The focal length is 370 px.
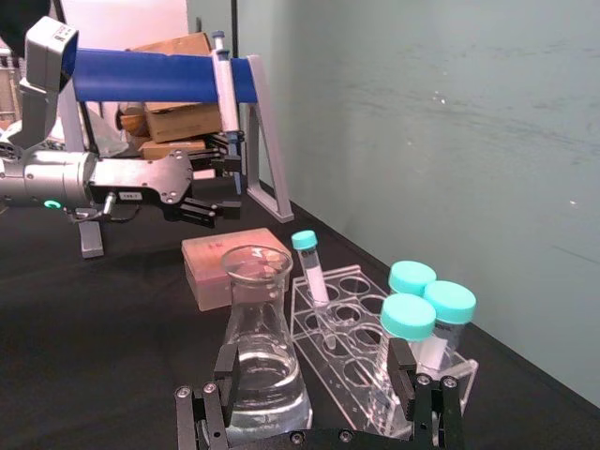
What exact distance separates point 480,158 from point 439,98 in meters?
0.17

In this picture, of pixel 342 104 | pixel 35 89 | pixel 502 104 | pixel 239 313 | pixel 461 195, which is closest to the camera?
pixel 239 313

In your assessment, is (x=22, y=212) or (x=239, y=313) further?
(x=22, y=212)

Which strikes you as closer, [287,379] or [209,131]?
[287,379]

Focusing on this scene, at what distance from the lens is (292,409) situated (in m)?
0.26

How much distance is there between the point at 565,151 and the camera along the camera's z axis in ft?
2.05

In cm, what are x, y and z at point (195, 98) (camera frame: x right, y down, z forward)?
(-15.6, -19.2, 55.6)

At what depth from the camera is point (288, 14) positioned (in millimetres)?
1311

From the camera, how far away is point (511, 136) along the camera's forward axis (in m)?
0.70

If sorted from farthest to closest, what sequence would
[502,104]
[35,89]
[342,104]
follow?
[342,104] → [502,104] → [35,89]

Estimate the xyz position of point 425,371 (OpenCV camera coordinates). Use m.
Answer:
(0.090, 0.103, 0.260)

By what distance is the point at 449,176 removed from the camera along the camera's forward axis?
2.763 feet

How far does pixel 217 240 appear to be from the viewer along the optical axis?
1.520ft

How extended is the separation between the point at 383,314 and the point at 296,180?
1.27m

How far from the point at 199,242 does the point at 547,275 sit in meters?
0.64

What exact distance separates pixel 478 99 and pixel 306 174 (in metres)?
0.75

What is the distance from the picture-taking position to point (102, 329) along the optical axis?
1.259 feet

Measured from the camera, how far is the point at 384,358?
0.822 feet

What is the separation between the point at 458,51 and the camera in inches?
30.22

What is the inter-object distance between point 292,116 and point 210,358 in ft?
3.94

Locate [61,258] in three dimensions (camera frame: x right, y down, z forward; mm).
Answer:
(-331, 45, 511)

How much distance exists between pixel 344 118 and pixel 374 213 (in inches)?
12.15

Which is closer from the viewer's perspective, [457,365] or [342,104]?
[457,365]
